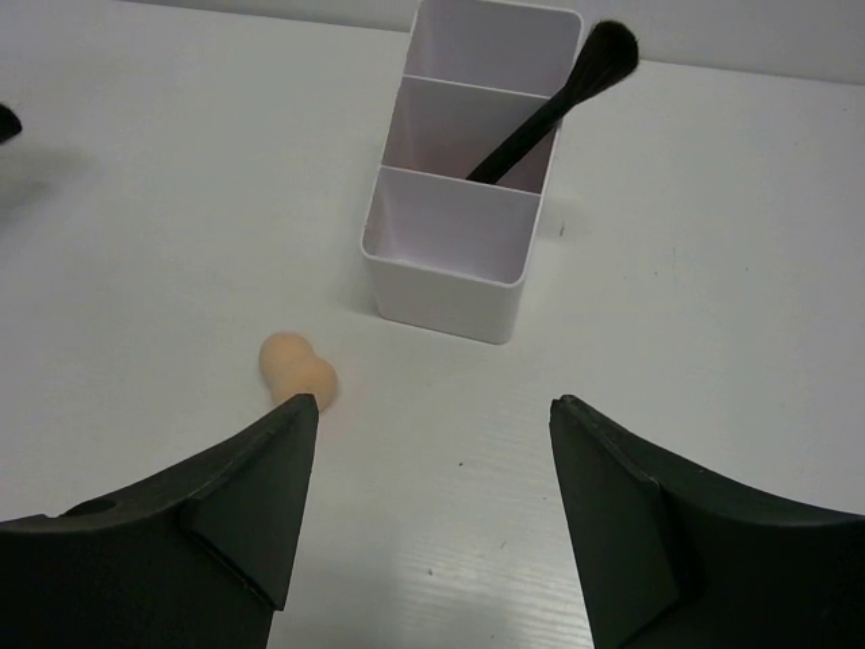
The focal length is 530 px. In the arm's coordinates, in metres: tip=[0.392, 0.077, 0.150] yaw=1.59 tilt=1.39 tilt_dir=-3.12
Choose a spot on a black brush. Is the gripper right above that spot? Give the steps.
Black brush: pixel (608, 57)
Spot straight below the gripper: (449, 525)
Error right in the picture ≈ 0.086 m
Error up in the picture ≈ 0.184 m
Picture right, in the arm's axes = (cos(yaw), sin(yaw)) = (cos(1.59), sin(1.59)) = (-0.019, 1.000)
Picture up, in the arm's axes = (-sin(yaw), cos(yaw)) = (-1.000, -0.019)
Move = error right · picture right + error up · picture up = 0.086 · (-0.019, 1.000) + 0.184 · (-1.000, -0.019) = (-0.186, 0.083) m
Goal = tip + move = (0.392, 0.077) + (-0.186, 0.083) = (0.206, 0.160) m
Length of the move = √((-0.186)² + 0.083²) = 0.204 m
Lined up (within 0.02 m)? 0.204 ≥ 0.02, so no
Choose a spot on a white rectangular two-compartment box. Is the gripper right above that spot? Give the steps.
White rectangular two-compartment box: pixel (446, 244)
Spot straight below the gripper: (449, 525)
Error right in the picture ≈ 0.003 m
Error up in the picture ≈ 0.164 m
Picture right, in the arm's axes = (cos(yaw), sin(yaw)) = (cos(1.59), sin(1.59)) = (-0.019, 1.000)
Picture up, in the arm's axes = (-sin(yaw), cos(yaw)) = (-1.000, -0.019)
Move = error right · picture right + error up · picture up = 0.003 · (-0.019, 1.000) + 0.164 · (-1.000, -0.019) = (-0.164, 0.000) m
Goal = tip + move = (0.392, 0.077) + (-0.164, 0.000) = (0.228, 0.077) m
Length of the move = √((-0.164)² + 0.000²) = 0.164 m
Lined up (within 0.02 m)? 0.164 ≥ 0.02, so no
